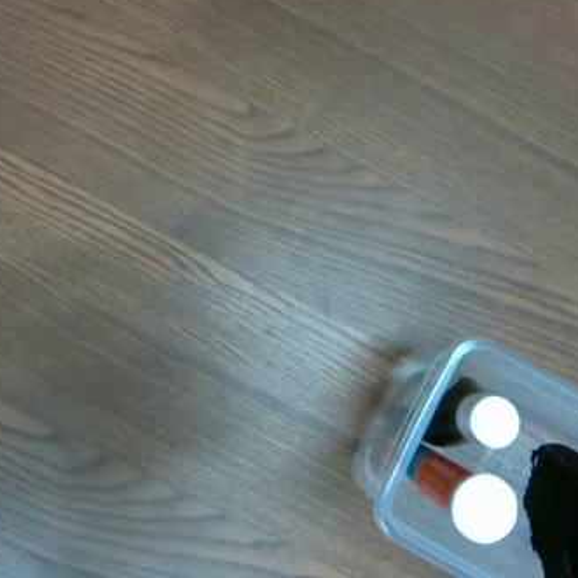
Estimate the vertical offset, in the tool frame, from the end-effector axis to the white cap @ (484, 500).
Down by 16.6 centimeters
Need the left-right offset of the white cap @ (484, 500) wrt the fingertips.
Right by 11.9 centimeters
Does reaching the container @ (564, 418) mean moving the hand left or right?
Right
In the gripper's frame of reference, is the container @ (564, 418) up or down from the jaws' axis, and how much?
Down by 23.2 centimeters
